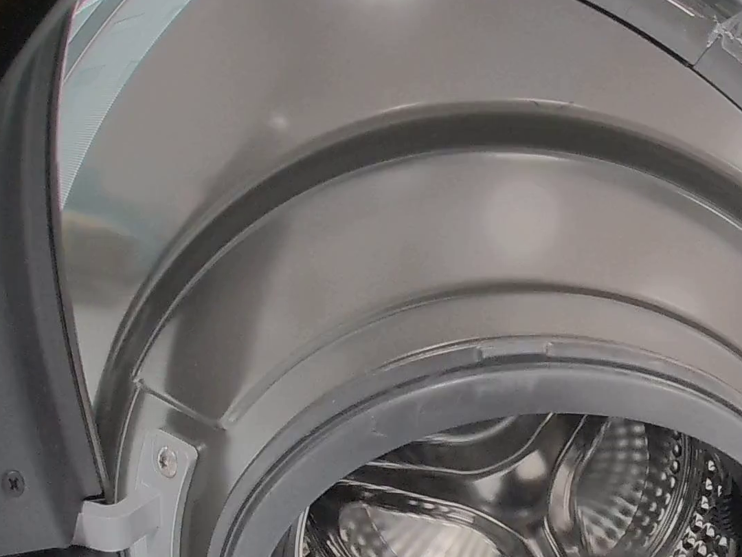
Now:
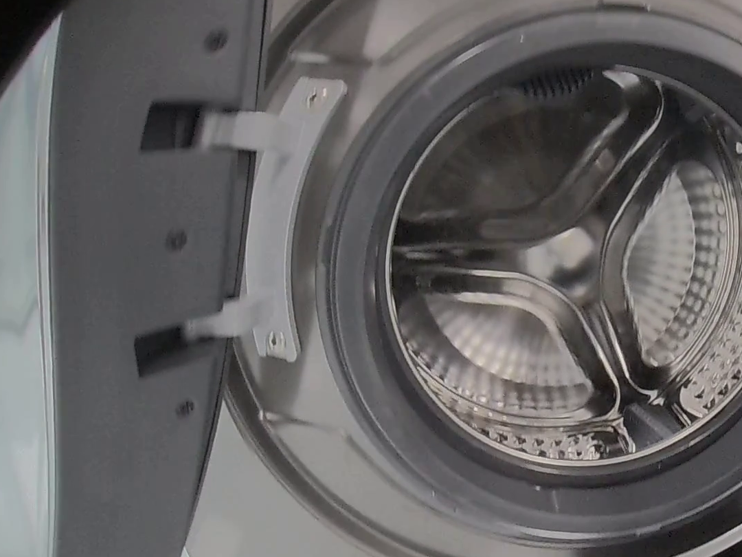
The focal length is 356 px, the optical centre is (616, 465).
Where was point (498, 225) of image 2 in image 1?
[442, 452]
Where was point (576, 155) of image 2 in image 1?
hidden
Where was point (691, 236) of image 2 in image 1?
[644, 454]
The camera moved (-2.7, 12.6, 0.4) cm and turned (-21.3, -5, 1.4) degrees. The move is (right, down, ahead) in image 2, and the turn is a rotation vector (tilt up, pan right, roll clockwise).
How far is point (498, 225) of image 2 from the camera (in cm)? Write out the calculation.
Same point in image 1: (442, 452)
Lens distortion: too large to triangulate
Depth ≈ 35.3 cm
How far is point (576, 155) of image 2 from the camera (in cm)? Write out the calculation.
Same point in image 1: hidden, so can't triangulate
Depth ≈ 33.2 cm
